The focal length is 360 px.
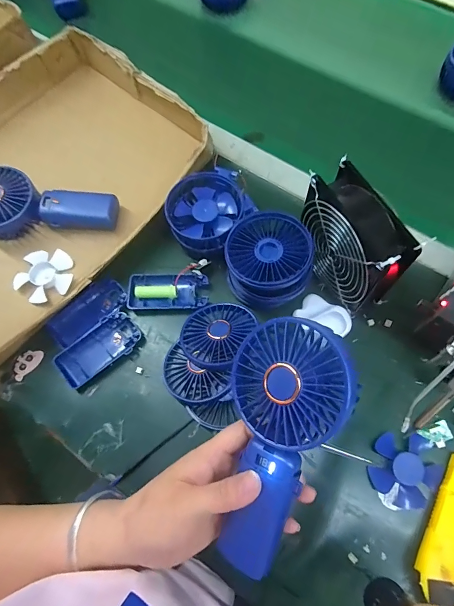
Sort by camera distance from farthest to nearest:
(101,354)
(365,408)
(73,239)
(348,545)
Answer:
(73,239)
(101,354)
(365,408)
(348,545)

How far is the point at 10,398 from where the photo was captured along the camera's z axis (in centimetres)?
40.8

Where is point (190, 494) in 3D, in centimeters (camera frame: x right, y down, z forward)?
(-2.5, 13.4, 24.1)

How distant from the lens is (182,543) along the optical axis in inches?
9.45

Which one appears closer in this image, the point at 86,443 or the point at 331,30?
the point at 86,443

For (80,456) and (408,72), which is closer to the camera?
(80,456)

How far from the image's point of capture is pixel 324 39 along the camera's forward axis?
0.618 m

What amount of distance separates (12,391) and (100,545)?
0.229 meters

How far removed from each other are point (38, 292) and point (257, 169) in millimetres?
320

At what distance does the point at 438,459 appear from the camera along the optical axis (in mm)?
338

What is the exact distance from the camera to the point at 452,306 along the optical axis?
1.138ft

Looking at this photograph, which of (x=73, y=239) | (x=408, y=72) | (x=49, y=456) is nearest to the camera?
(x=73, y=239)

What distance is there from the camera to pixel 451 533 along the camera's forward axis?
30.2cm

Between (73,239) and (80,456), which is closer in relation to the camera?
(80,456)

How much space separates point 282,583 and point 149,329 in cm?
29.2

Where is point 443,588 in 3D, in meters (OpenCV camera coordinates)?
(0.189, 0.250, 0.285)

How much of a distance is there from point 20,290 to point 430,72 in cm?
65.5

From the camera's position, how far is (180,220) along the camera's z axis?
17.64 inches

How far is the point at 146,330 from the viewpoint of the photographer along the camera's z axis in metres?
0.424

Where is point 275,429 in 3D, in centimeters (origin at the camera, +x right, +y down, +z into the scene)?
(3.3, 8.5, 23.2)

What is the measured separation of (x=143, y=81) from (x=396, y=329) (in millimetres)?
459

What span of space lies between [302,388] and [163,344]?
228mm

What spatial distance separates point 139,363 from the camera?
41.4cm
